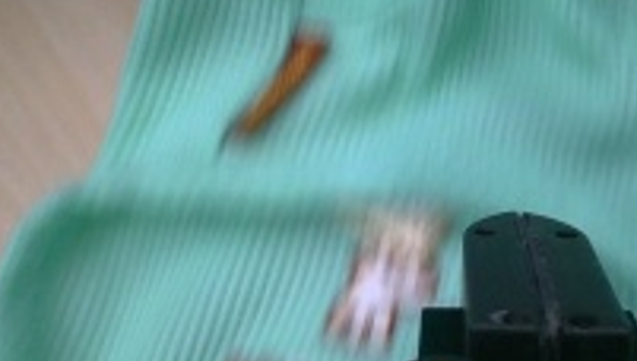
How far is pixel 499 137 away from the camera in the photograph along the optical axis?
0.153 meters

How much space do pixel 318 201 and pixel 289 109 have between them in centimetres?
3.2

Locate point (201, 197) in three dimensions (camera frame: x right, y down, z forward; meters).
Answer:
(-0.026, 0.004, 0.164)

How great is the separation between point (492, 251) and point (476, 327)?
0.77 inches

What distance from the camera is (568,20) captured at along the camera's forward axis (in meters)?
0.166

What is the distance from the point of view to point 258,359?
0.441ft

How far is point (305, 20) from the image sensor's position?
19.0 cm

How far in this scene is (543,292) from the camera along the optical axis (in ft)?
0.244

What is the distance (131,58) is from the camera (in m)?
0.199

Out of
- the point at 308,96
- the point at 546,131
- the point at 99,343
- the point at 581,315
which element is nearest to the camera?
the point at 581,315

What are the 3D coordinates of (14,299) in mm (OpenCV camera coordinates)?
(-65, 26, 162)

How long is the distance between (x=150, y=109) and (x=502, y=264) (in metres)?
0.128

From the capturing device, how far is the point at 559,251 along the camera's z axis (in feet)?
0.278

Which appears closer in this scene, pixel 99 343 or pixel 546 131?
pixel 99 343

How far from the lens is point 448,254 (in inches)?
5.48

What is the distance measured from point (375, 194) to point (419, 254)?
0.058 feet

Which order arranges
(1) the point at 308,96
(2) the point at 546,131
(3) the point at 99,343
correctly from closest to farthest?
(3) the point at 99,343 < (2) the point at 546,131 < (1) the point at 308,96

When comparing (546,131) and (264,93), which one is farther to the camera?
(264,93)

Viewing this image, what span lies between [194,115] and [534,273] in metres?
0.122

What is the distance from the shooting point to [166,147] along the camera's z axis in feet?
0.592

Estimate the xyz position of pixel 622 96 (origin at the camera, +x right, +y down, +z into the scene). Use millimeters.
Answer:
(71, -20, 152)

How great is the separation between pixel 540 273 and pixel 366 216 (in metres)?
0.073

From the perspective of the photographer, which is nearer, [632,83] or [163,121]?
[632,83]
